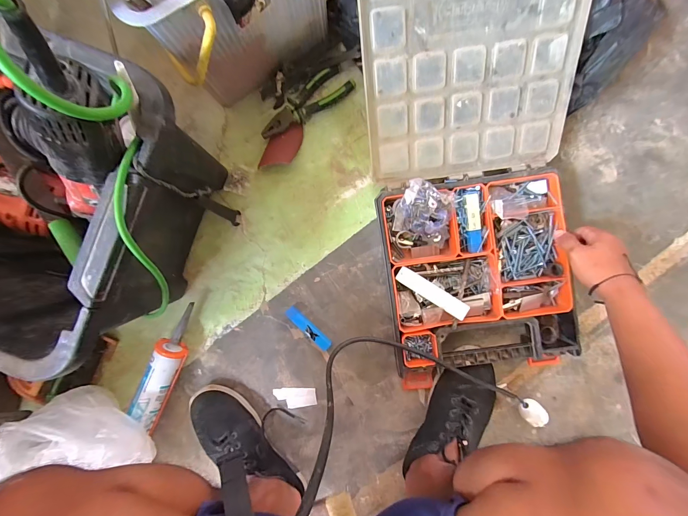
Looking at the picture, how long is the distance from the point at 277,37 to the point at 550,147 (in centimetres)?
44.8

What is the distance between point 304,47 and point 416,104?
0.701 feet

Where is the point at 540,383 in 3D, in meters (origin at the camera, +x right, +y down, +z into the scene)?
(0.345, 0.222, 0.552)

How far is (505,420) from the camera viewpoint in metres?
0.56

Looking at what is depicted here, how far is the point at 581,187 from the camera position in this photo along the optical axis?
533 millimetres

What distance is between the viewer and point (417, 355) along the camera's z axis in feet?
1.69

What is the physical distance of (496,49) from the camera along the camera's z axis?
42.5 cm

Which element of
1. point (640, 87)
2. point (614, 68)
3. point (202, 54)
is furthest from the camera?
point (640, 87)

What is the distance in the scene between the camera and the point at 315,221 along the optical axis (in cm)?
55.0

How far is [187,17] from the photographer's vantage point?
354 millimetres

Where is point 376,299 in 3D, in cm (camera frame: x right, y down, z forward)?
(5.6, 7.3, 55.1)

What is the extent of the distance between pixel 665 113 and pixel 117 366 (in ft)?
3.48

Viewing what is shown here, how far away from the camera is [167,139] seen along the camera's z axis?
0.33 meters

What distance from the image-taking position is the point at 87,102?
0.24 m

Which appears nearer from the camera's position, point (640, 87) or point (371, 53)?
point (371, 53)

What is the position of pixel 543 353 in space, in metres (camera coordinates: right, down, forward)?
(0.318, 0.152, 0.500)

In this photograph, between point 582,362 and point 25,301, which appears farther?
point 582,362

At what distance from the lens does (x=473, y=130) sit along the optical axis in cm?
47.6

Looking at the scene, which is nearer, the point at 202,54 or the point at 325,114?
the point at 202,54

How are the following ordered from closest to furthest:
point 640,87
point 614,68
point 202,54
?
1. point 202,54
2. point 614,68
3. point 640,87

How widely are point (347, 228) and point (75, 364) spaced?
393 millimetres

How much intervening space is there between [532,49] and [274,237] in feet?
1.54

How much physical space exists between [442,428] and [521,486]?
0.30m
